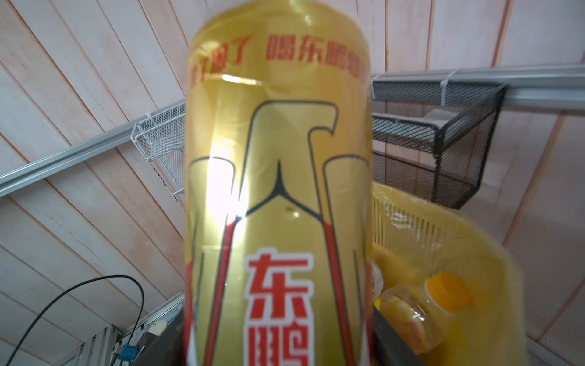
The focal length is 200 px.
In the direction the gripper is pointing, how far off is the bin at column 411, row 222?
0.123 m
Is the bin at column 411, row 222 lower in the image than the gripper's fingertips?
no
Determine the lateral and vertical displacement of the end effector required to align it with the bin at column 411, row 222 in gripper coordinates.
right: 0.154 m, down: 0.057 m
